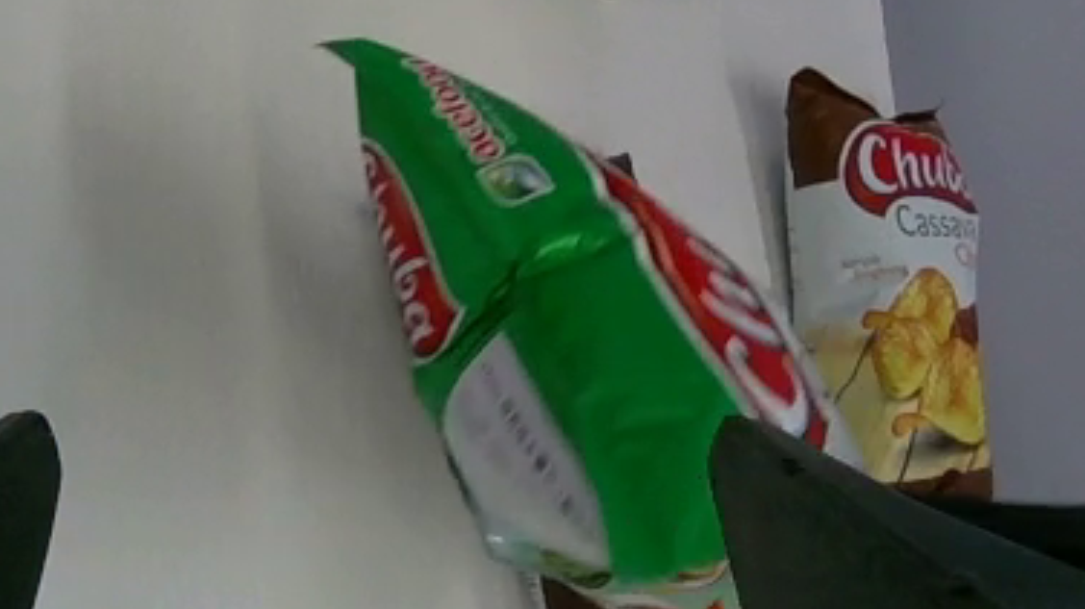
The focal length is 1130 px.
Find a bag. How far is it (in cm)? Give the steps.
Pixel: (878, 206)
Edge pixels: (795, 288), (973, 278)
Size in the image = sqrt((973 - 795)^2 + (288 - 278)^2) = 178 px
Actual size: about 10.6 cm
Depth = focal length * actual size / size in the image = 1130 * 10.6 / 178 = 67.3 cm
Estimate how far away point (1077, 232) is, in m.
0.790
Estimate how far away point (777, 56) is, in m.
0.729
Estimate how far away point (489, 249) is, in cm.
28.5
